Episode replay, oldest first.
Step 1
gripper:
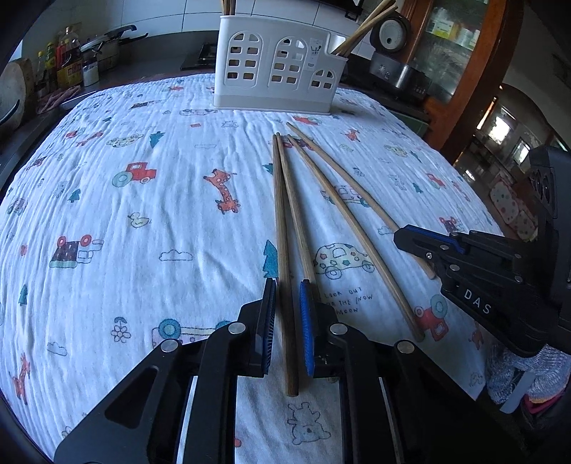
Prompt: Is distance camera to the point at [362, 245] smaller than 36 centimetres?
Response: Yes

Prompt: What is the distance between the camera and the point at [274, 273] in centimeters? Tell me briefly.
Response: The depth at the point at [274, 273] is 13.4 centimetres.

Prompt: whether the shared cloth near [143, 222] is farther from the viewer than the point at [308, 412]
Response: Yes

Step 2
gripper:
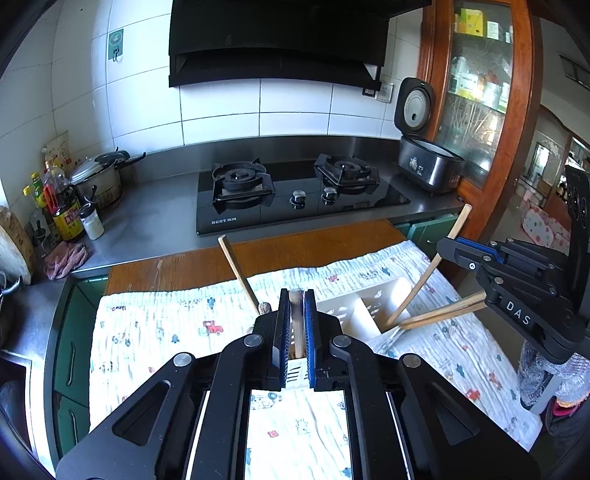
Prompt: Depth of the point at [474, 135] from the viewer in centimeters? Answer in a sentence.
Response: From the look of it, the point at [474, 135] is 77.8 centimetres from the camera.

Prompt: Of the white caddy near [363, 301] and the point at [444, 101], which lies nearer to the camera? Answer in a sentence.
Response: Of the white caddy near [363, 301] and the point at [444, 101], the lower depth value goes to the white caddy near [363, 301].

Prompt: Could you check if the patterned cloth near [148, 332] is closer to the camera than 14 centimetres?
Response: No

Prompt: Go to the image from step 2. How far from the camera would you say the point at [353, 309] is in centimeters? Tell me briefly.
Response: The depth of the point at [353, 309] is 27.9 centimetres.

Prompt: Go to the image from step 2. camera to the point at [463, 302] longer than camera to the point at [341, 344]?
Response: Yes

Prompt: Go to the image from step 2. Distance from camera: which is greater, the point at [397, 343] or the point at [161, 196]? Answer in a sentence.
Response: When the point at [397, 343] and the point at [161, 196] are compared by camera distance, the farther is the point at [161, 196].

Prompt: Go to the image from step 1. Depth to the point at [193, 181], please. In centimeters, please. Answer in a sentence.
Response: The z-distance from the camera to the point at [193, 181] is 16.8 centimetres.

